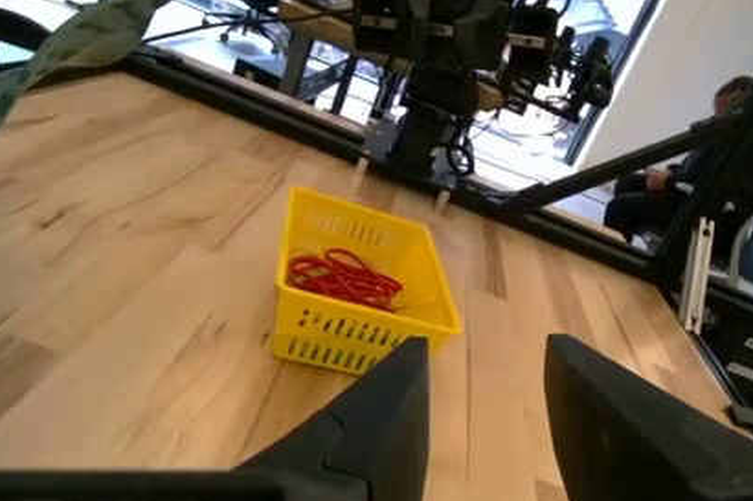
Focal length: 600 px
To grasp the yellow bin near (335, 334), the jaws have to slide left.
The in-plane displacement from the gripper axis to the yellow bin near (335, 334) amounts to 7.2 cm to the left and 10.5 cm down.
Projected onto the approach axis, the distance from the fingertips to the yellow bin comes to 21.7 cm.
